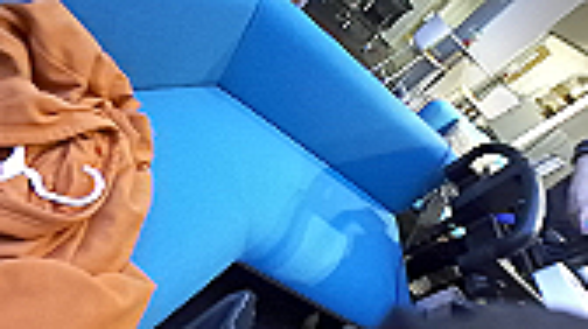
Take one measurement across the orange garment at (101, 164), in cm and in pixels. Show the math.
Actual size ≈ 18.3 cm
Endpoints: (29, 164), (148, 164)
Size in pixels = 148 - 29 = 119 px
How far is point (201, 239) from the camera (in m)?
0.628
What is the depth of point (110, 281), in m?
0.401
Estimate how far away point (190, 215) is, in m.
0.640
